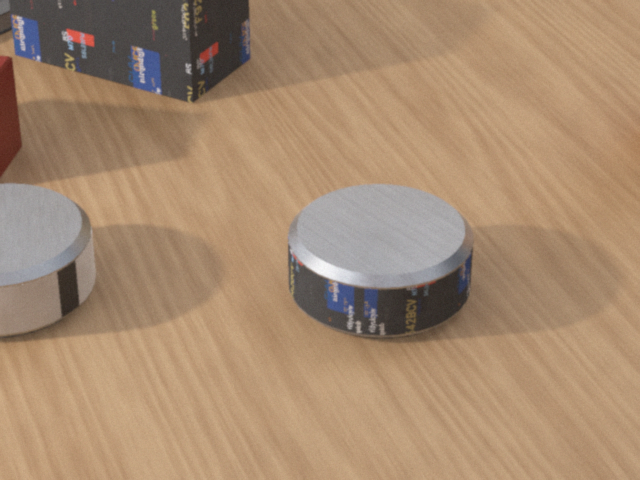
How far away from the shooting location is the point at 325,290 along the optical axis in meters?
0.721

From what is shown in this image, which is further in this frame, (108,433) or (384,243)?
(384,243)

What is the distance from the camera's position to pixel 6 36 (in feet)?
3.242

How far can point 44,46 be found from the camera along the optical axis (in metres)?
0.950

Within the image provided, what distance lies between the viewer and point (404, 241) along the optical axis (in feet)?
2.406

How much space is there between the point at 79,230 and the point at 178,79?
0.636 ft

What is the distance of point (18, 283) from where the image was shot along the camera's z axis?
0.712 meters

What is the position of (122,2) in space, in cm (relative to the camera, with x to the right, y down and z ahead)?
(-11.0, -13.2, 90.4)

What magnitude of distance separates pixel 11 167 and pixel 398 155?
0.673 feet

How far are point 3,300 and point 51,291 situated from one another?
0.022 m

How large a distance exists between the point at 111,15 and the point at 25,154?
0.101 m

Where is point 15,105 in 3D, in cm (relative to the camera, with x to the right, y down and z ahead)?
(-16.0, -7.1, 85.6)

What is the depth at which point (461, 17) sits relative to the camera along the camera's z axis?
1.012 m

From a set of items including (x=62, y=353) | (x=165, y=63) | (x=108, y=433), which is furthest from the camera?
(x=165, y=63)

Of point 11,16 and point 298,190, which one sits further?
point 11,16

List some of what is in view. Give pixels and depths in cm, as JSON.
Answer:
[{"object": "can", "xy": [380, 261], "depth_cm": 72.0}]

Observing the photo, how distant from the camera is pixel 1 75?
831mm

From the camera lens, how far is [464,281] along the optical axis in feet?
2.414
